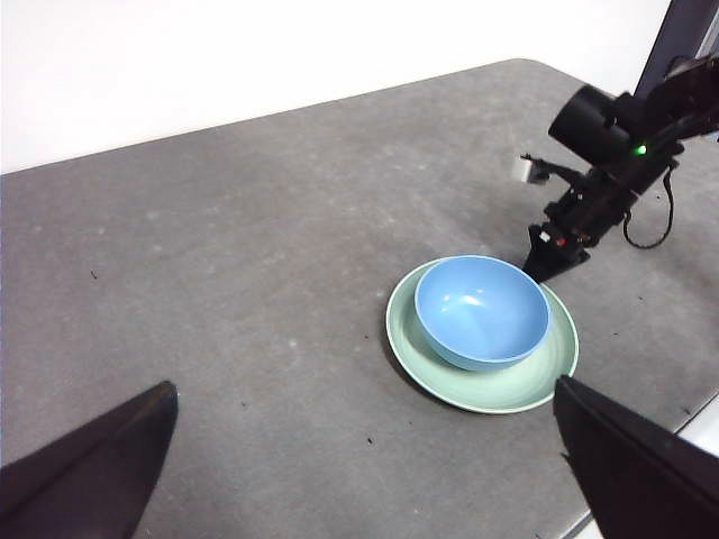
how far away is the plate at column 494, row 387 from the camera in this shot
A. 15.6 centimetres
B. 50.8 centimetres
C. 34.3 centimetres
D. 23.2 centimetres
B
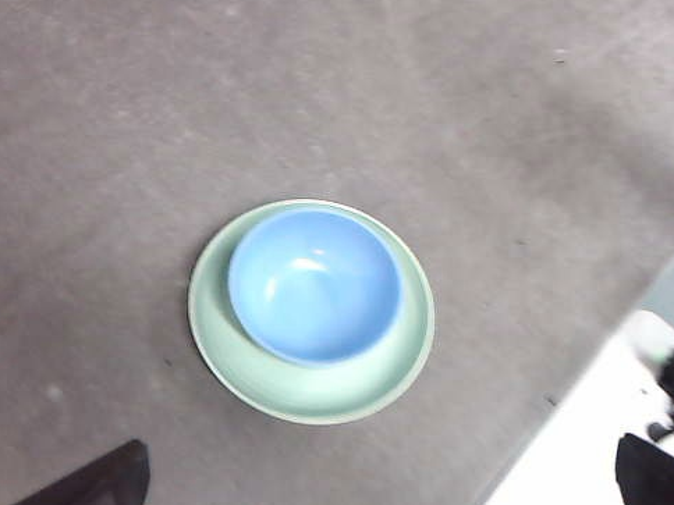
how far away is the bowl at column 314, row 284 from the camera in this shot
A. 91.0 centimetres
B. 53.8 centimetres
B
